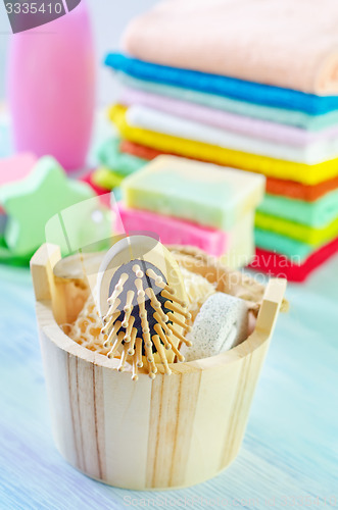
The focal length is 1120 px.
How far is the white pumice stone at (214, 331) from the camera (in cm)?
61.1
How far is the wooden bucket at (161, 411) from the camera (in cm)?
61.0
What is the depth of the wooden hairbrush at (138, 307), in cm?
58.1
